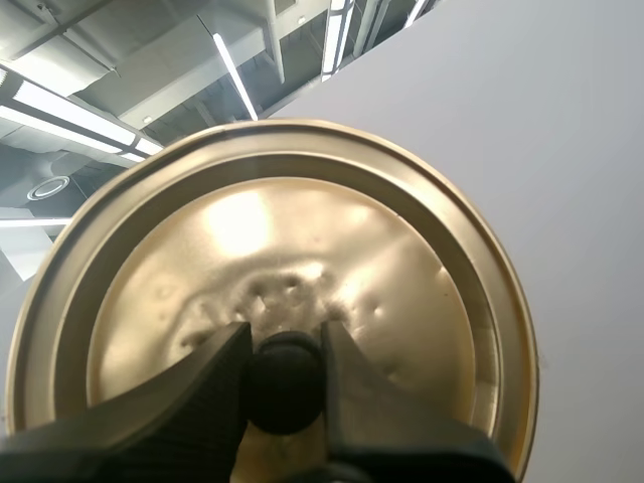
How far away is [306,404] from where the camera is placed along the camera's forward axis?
0.385ft

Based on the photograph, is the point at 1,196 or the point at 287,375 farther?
the point at 1,196

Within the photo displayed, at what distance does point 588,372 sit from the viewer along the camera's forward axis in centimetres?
42.0

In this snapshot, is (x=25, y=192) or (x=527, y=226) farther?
(x=25, y=192)

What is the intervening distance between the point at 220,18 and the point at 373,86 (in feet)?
9.296

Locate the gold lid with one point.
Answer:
(302,220)

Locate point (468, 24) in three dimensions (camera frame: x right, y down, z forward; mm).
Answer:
(144, -215, 395)

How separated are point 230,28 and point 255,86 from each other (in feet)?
2.589

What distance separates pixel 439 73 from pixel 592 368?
354 millimetres

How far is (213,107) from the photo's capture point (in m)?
3.659

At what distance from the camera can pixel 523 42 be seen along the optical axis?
1.309 ft

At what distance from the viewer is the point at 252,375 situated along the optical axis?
0.118 metres

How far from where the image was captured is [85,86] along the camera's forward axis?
2690 millimetres

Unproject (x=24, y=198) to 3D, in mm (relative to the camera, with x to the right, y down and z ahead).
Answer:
(-2151, -265, 2767)

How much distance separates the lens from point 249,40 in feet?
10.033

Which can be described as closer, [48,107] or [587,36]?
[587,36]

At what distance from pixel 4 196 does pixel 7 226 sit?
26.3cm

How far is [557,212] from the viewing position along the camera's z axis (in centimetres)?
40.7
